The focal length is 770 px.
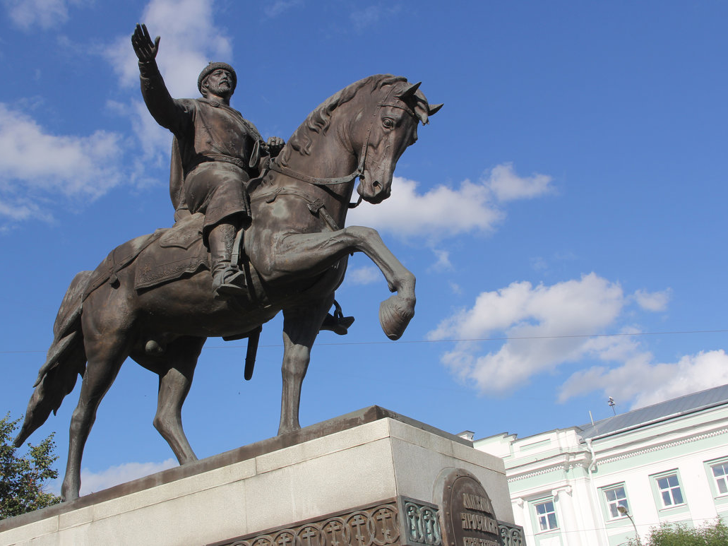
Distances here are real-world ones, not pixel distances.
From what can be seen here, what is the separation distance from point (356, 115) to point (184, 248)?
6.07 feet

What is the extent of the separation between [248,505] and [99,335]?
256cm

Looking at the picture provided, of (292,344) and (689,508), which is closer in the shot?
(292,344)

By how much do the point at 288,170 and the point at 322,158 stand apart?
1.01ft

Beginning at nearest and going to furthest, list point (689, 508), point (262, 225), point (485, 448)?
point (262, 225) < point (689, 508) < point (485, 448)

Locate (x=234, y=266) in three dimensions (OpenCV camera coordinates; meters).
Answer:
(-1.00, -0.05, 5.94)

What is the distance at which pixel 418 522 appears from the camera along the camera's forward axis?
182 inches

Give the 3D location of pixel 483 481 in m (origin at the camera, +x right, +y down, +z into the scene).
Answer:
(0.87, 1.52, 5.61)

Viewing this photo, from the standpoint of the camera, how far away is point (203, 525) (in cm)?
540

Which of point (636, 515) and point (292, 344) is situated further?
point (636, 515)

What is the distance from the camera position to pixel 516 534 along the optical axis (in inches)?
229

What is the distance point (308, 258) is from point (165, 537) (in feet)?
7.45

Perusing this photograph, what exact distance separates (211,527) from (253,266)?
198 cm

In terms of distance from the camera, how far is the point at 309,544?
4830mm

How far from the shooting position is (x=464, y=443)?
5661 millimetres

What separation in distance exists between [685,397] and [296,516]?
1532 inches

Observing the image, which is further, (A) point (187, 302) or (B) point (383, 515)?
(A) point (187, 302)

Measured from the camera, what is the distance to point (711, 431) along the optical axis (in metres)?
31.3

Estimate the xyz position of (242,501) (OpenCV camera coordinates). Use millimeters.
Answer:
(-838, 1577, 5280)

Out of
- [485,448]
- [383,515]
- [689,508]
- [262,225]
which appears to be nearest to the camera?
[383,515]

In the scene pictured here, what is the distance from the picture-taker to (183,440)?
7033 millimetres

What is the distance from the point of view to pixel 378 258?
544 cm

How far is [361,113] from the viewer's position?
6.38 m
